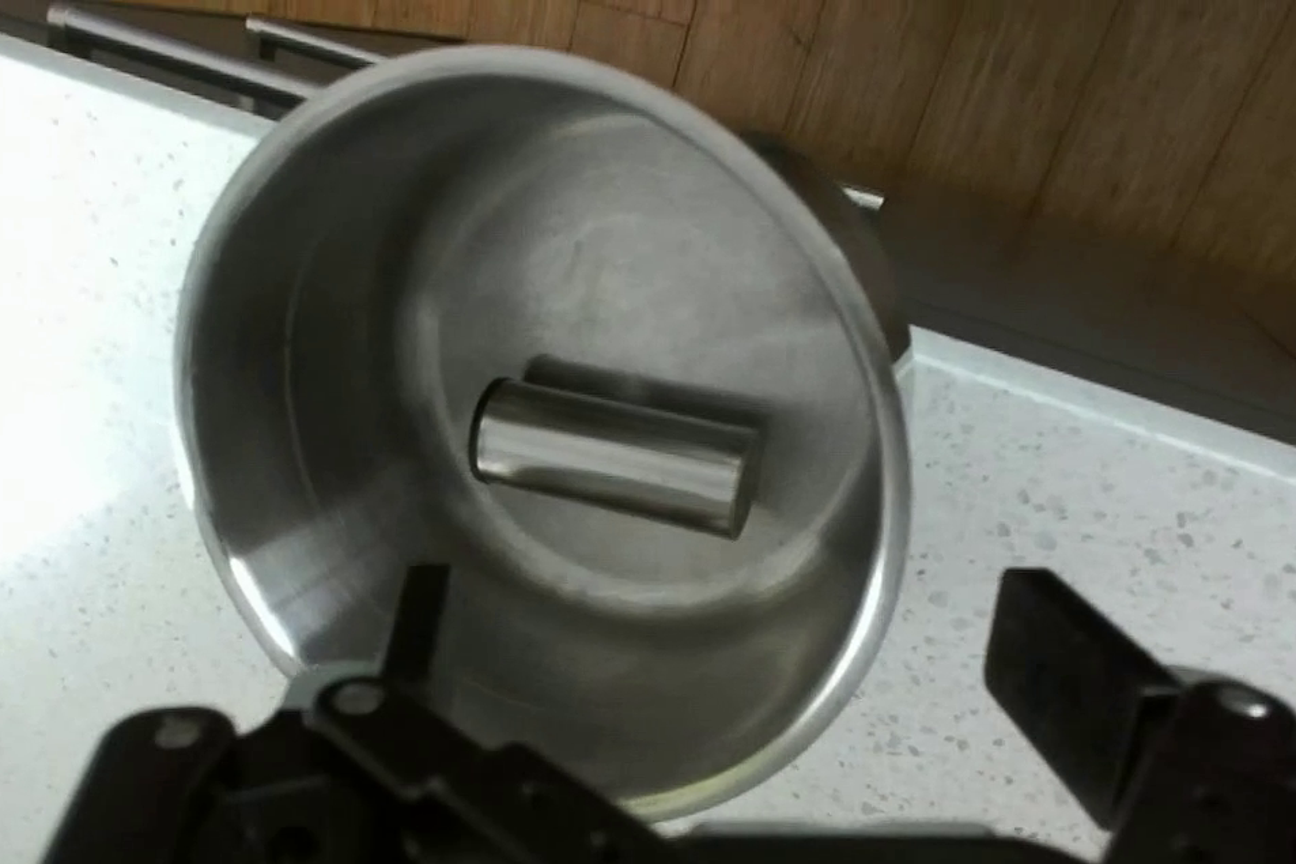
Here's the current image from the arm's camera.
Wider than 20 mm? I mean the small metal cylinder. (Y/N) Y
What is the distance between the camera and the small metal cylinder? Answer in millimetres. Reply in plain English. The camera sees the small metal cylinder at a depth of 273 mm.
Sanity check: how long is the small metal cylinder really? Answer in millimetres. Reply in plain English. The longest visible dimension of the small metal cylinder is 81 mm.
